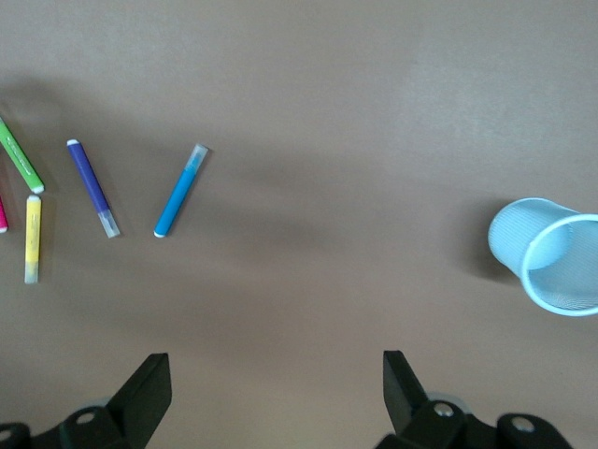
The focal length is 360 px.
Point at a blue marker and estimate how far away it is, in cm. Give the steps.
Location: (183, 184)
Opposite edges: (157, 237), (202, 145)
Apparent span = √((202 - 157)² + (237 - 145)²) = 102 px
Actual span ≈ 13.2 cm
Depth = focal length × actual span / apparent span = 360 × 13.2 / 102 = 46.6 cm
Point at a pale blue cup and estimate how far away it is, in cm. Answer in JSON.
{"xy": [562, 284], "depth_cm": 34.9}
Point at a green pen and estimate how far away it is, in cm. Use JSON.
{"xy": [9, 142], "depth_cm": 47.2}
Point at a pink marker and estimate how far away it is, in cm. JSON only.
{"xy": [3, 215], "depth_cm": 51.0}
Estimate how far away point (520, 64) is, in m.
0.35
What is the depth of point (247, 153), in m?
0.43
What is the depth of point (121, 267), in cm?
49.8
